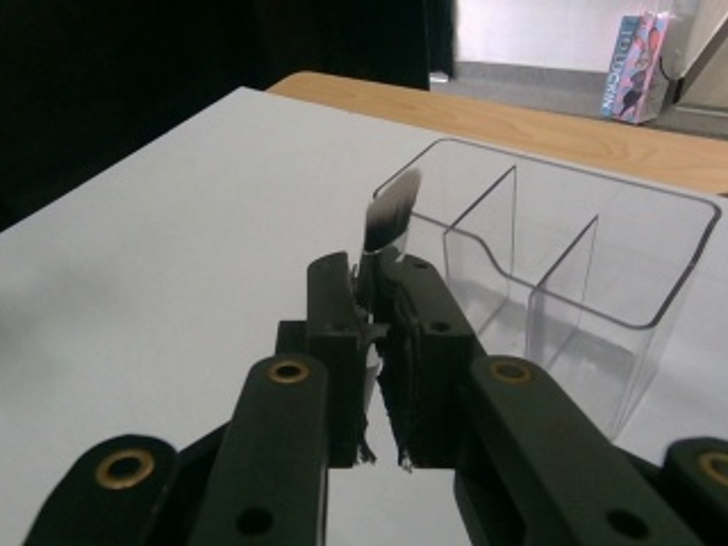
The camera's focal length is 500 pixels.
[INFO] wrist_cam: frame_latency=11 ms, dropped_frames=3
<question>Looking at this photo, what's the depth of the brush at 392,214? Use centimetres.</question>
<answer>9.5</answer>
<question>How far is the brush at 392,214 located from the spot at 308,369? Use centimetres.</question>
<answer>3.6</answer>
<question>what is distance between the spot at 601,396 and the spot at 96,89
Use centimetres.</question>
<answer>129.2</answer>
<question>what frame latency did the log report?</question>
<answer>The log reported a frame latency of 11 ms.</answer>
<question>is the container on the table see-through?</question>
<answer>Yes, it's clear.</answer>
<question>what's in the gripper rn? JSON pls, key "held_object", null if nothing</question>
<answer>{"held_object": "brush"}</answer>
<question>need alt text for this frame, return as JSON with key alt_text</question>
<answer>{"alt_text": "Black robot gripper holding a small brush above a white tabletop, with a clear divided container beside it"}</answer>
